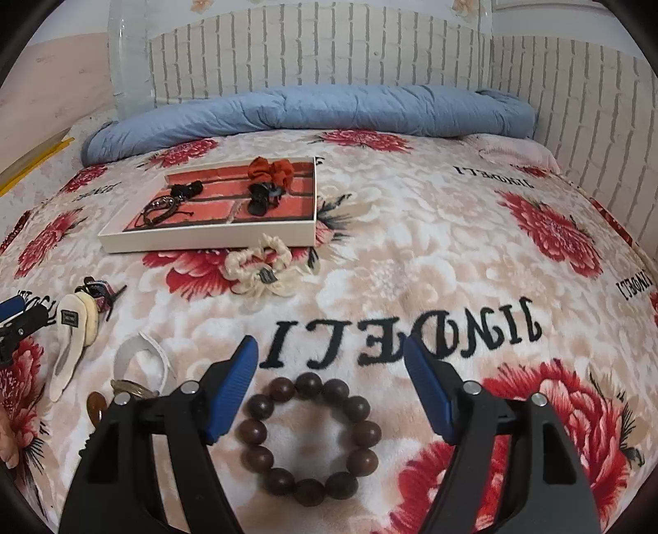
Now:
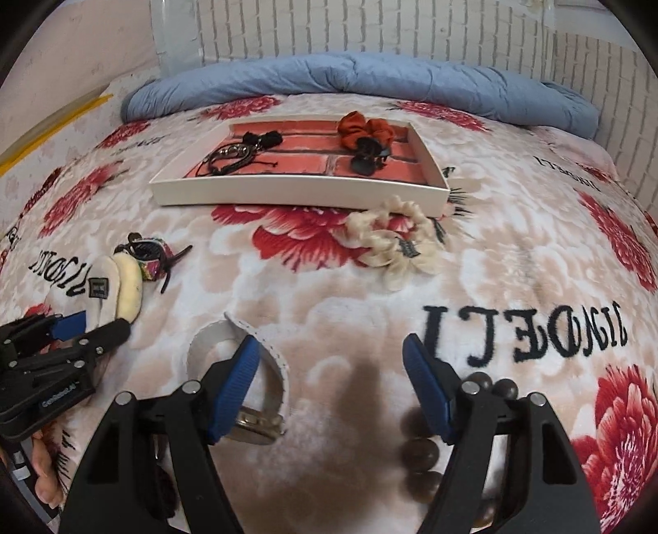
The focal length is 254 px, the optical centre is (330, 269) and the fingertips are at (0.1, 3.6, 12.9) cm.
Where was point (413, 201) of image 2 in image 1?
[277, 236]
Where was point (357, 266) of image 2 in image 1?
[232, 294]
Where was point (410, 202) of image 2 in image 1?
[274, 237]
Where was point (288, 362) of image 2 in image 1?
[171, 364]
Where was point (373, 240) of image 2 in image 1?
[238, 273]
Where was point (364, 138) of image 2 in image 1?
[254, 184]
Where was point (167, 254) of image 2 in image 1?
[109, 292]
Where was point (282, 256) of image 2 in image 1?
[181, 290]
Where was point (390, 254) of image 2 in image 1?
[249, 283]
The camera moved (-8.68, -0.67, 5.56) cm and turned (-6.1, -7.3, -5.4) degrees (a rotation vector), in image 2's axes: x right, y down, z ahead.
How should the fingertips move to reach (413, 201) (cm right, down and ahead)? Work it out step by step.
Same point in image 1: (277, 236)
Lens distortion: small
With the camera's turn undone = (277, 236) rotated by (6.1, 7.3, 5.4) degrees = (314, 205)
Parallax in x = 314 - 413 = -99 px
Pixels from centre = 314 - 330 = -16 px
Depth = (focal length × move right - pixels from centre × move ahead) / parallax = (254 × (-8.68) - (-16) × 5.56) / (-99) = (-2204.72 - (-88.96)) / (-99) = -2115.76 / (-99) = 21.4 cm
Right of the camera ≈ 7.5 cm
Down from the camera ≈ -6.1 cm
From the fingertips = (right, down, depth) - fingertips = (7.5, -6.1, 21.4) - (0.1, 3.6, 12.9) = (7.4, -9.7, 8.5) cm
Between the fingers? no
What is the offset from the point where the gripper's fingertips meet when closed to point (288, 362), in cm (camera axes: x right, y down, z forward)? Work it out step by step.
Same point in image 1: (171, 364)
Lens distortion: too large to triangulate
Depth by eye ≈ 14.1 cm
Right of the camera ≈ -2.5 cm
Down from the camera ≈ 5.5 cm
From the fingertips = (right, down, depth) - fingertips = (-2.5, 5.5, 14.1) - (0.1, 3.6, 12.9) = (-2.6, 1.9, 1.2) cm
Between the fingers? no
